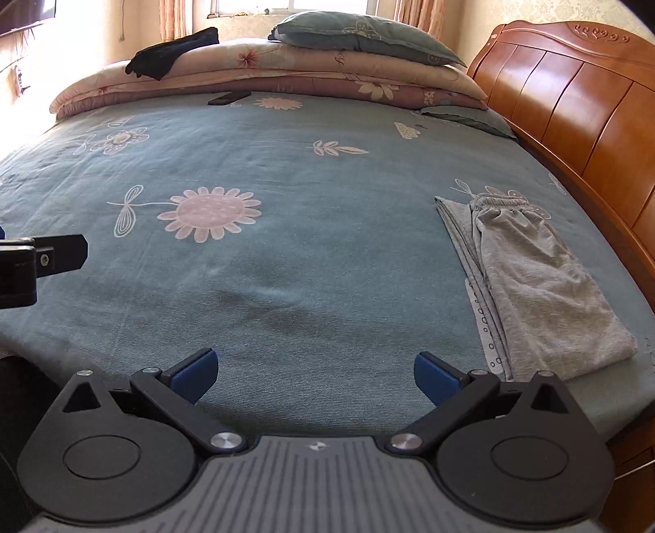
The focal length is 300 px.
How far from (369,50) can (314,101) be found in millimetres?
300

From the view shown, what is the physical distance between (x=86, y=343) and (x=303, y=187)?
36.9 centimetres

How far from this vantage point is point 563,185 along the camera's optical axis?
0.654 m

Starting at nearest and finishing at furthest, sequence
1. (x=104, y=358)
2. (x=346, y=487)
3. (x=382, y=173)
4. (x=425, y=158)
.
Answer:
(x=346, y=487)
(x=104, y=358)
(x=382, y=173)
(x=425, y=158)

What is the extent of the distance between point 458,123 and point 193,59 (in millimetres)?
991

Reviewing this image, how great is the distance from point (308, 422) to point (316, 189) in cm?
34.1

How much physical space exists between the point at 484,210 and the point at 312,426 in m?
0.377

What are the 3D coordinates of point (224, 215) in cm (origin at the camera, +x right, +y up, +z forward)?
(-12.7, 9.0, 39.1)

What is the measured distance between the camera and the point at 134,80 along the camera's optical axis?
82.3cm

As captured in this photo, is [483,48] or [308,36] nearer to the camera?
[308,36]

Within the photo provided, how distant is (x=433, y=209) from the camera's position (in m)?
0.446

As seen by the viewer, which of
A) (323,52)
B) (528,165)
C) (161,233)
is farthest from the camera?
(323,52)

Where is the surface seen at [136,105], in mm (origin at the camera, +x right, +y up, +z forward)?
(-662, 640, 824)

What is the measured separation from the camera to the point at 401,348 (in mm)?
275

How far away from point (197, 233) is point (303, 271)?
0.485 ft

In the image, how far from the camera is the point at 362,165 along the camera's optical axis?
52.6 cm

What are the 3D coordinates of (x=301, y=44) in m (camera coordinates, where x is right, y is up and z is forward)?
(-0.056, 0.799, 0.797)

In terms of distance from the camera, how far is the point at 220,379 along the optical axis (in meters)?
0.239

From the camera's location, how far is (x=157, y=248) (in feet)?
1.102

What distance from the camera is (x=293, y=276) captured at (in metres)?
0.323

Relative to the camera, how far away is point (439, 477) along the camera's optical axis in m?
0.044

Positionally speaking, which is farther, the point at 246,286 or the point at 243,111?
the point at 243,111
